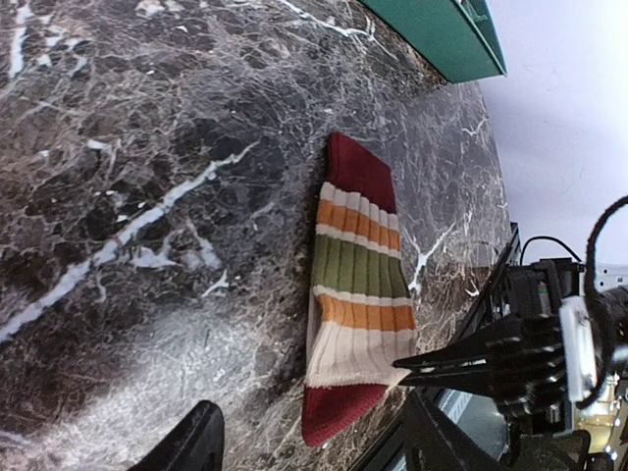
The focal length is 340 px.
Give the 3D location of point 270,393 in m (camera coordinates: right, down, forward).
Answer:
(-0.020, 0.089, 0.176)

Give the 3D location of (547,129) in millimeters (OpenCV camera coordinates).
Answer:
(488, -218, 537)

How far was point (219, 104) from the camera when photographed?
0.165 metres

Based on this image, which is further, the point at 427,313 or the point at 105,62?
the point at 427,313

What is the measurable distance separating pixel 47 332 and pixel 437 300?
1.066 feet

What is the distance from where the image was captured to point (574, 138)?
0.505 meters

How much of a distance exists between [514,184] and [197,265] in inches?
27.33

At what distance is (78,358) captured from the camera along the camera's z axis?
110mm

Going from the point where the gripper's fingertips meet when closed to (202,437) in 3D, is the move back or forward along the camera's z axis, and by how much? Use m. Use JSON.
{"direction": "back", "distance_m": 0.020}

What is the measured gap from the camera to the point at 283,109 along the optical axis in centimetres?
19.6

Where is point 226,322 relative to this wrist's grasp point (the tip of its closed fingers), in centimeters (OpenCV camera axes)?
(-4.2, -0.9, 7.1)

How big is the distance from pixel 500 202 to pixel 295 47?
501 mm

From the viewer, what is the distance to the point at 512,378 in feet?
0.293

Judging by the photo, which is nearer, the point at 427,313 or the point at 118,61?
the point at 118,61

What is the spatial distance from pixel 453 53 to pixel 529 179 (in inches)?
16.13

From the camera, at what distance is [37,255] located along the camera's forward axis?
0.337 feet

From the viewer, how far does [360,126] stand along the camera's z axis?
0.250 meters

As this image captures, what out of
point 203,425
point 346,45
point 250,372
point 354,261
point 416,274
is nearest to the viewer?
point 203,425

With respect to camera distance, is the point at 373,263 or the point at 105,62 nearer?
the point at 105,62

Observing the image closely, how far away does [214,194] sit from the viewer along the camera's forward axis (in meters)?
0.162

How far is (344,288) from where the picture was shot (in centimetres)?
19.8

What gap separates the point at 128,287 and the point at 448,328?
32.8 centimetres

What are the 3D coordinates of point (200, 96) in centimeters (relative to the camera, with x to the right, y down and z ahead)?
(-5.4, -7.2, 15.8)

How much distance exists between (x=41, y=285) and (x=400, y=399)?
0.283 metres

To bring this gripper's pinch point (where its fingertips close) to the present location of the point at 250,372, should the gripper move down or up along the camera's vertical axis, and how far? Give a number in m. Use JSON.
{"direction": "down", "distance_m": 0.020}

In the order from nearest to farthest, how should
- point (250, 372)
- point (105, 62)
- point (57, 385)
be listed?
point (57, 385), point (105, 62), point (250, 372)

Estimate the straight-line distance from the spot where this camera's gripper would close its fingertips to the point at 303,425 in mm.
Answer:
77
